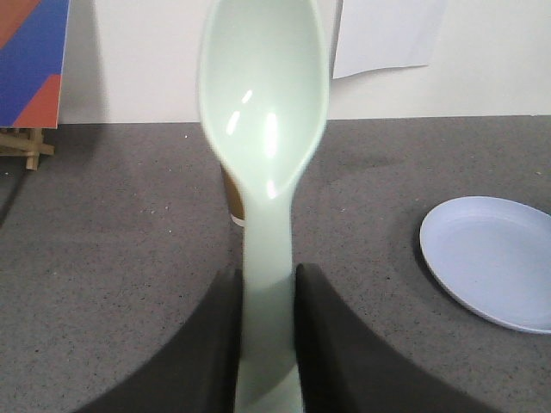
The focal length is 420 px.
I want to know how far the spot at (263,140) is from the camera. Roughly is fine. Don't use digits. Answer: one hundred twenty-five millimetres
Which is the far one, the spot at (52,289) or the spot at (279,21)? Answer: the spot at (52,289)
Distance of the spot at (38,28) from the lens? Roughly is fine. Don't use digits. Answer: five hundred sixty-nine millimetres
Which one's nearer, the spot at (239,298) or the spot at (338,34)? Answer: the spot at (239,298)
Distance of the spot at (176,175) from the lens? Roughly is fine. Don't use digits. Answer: seven hundred twenty-two millimetres
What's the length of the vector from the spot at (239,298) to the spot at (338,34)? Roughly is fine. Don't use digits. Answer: six hundred ninety-six millimetres
